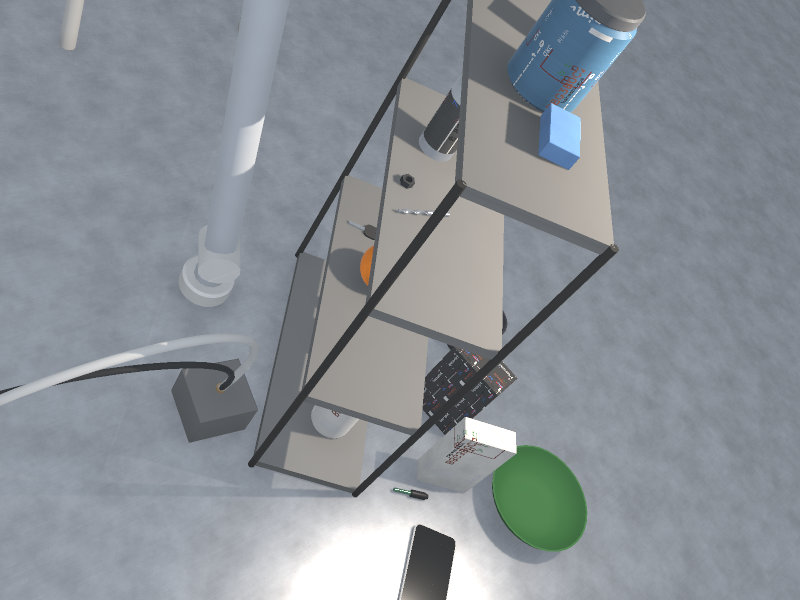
Report the depth value at the block located at (559, 136). Roughly is fine. Reply in plain English.
Measured from the camera, the block located at (559, 136) is 0.8 metres away.

camera to the spot at pixel (514, 426) distance pls
Roughly is fine. Reply in plain English.
The spot at pixel (514, 426) has a depth from the camera of 1.5 metres.

At what distance from the camera does the spot at pixel (213, 406) appear? Roughly is fine. Reply in plain English.
The spot at pixel (213, 406) lies at roughly 1.2 metres from the camera.

Find the real distance, not the image one, between the bowl located at (540, 499) and the spot at pixel (454, 552). Roughly is fine. Reply in plain English.
The spot at pixel (454, 552) lies at a distance from the bowl located at (540, 499) of about 0.2 metres.

How far off is the box located at (453, 378) from whoever took this picture? Roughly is fine. Reply in plain English.
The distance from the camera to the box located at (453, 378) is 1.3 metres.

Which is nearest the camera out of the spot at pixel (454, 552) and the spot at pixel (117, 508)? Reply in plain English.
Between the spot at pixel (454, 552) and the spot at pixel (117, 508), the one closer to the camera is the spot at pixel (117, 508).

